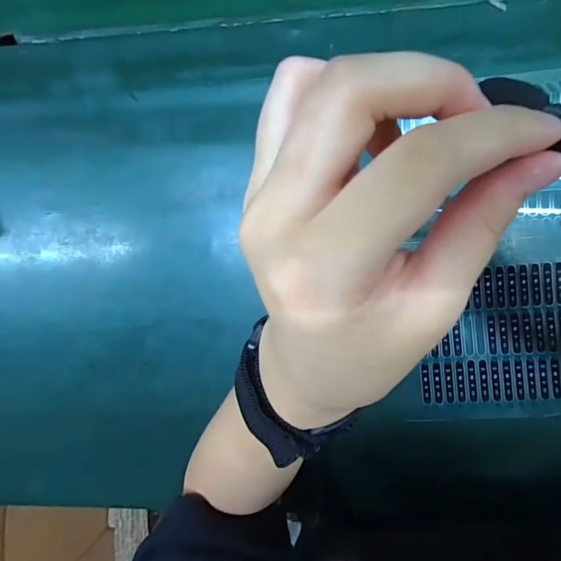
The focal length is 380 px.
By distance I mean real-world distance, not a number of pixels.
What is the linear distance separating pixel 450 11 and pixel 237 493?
379 millimetres

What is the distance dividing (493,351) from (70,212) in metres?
0.373

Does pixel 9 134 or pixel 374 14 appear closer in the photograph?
pixel 374 14

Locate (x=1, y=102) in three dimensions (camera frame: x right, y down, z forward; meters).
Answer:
(-0.240, -0.158, 0.343)

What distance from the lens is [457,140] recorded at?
0.226 feet

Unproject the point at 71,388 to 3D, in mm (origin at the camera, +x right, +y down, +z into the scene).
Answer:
(-179, 91, 375)

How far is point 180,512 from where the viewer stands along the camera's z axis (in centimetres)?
27.2

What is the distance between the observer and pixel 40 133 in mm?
340

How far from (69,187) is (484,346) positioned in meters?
0.374

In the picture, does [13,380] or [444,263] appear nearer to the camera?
[444,263]

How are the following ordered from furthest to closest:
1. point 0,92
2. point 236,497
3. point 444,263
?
point 0,92
point 236,497
point 444,263

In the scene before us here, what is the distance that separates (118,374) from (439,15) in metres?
0.403

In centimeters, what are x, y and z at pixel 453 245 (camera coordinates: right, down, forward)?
(4.5, -0.9, 9.2)

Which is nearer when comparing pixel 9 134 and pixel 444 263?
pixel 444 263

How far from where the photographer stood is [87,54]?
334mm

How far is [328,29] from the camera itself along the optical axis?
0.939 feet

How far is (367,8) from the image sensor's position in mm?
286

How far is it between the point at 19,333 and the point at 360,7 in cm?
41.5

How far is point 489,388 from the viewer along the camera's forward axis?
0.296 m

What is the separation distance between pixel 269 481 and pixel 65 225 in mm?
267

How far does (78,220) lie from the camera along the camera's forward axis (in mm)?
349

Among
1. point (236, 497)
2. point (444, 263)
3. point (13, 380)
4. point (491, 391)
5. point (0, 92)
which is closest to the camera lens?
point (444, 263)

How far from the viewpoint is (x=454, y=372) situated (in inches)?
11.81
